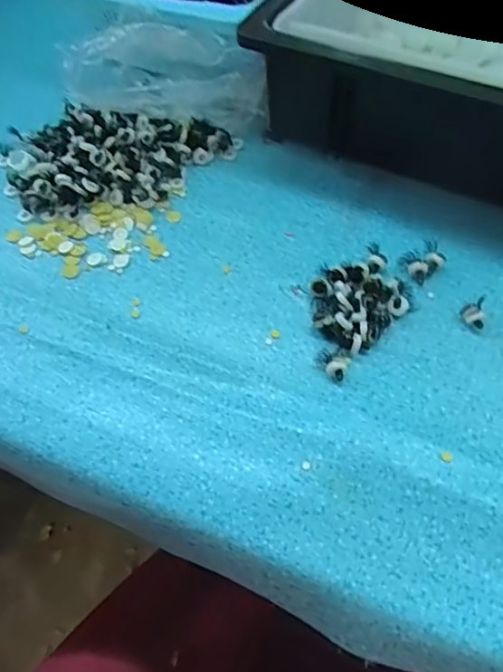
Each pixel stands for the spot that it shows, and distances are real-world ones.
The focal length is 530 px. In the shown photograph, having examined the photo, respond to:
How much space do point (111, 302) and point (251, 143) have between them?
184mm

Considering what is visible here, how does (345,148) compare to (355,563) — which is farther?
(345,148)

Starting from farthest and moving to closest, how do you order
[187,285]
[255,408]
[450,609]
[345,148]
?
[345,148] → [187,285] → [255,408] → [450,609]

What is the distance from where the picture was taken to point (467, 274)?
0.36 meters

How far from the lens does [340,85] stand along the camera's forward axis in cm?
37.1

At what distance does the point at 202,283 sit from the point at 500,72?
1.053ft

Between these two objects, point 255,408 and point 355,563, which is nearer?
point 355,563

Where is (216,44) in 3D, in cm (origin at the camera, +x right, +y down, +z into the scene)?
(-2.7, -22.4, 41.1)

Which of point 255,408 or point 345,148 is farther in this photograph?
point 345,148

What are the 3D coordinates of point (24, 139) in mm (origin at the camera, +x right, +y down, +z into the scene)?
(-185, -161, 436)

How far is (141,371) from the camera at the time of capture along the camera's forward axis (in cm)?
32.8

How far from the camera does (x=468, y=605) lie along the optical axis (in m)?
0.25

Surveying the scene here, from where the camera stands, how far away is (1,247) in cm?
38.7

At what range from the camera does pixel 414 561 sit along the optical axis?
264 mm

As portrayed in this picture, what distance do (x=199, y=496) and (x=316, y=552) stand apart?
66 millimetres

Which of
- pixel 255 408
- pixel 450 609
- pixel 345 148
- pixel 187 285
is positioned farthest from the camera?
pixel 345 148

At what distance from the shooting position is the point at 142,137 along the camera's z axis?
1.367ft

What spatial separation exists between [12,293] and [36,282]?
0.02 meters

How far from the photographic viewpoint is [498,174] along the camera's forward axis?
15.54 inches

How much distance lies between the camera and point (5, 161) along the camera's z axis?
0.43 metres

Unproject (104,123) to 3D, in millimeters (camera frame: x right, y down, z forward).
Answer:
(-117, -169, 424)

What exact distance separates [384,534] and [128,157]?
12.64 inches

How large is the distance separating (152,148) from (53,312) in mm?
155
